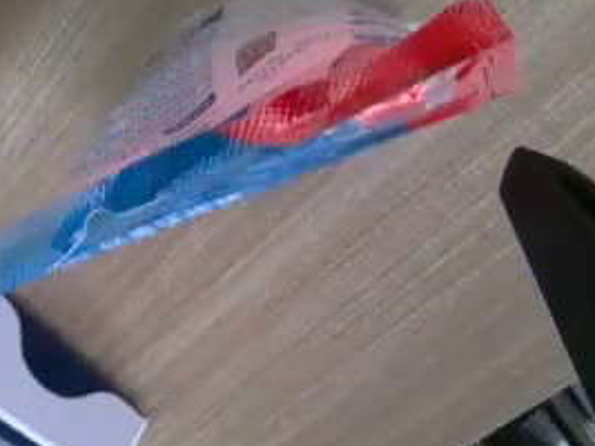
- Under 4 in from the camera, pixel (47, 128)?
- no
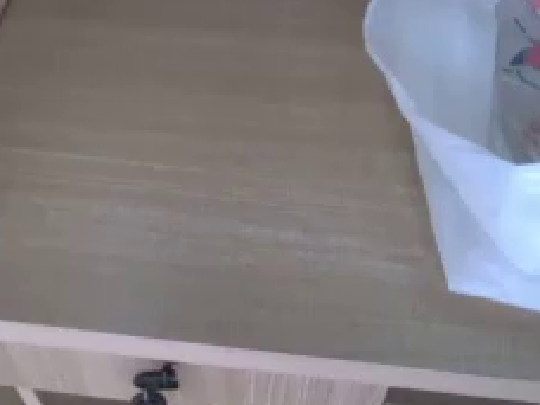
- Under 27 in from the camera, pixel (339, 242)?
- yes
